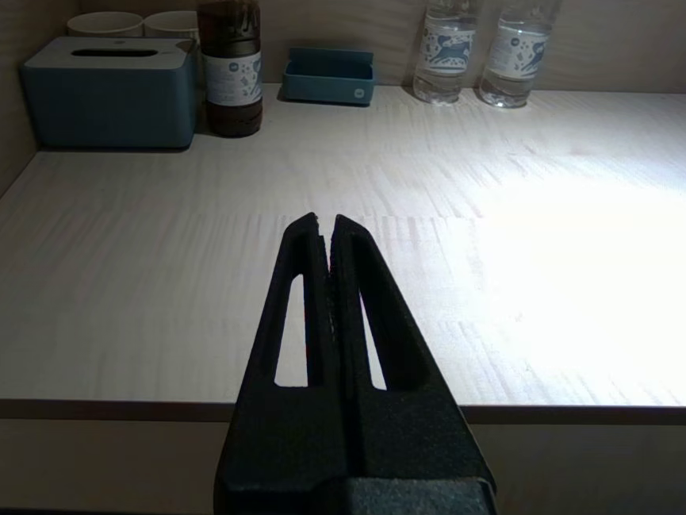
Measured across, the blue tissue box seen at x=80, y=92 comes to 12cm.
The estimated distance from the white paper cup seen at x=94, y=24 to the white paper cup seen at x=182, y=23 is 11cm.
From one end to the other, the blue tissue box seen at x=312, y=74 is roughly 12cm.
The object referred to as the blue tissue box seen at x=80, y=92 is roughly 17cm long.
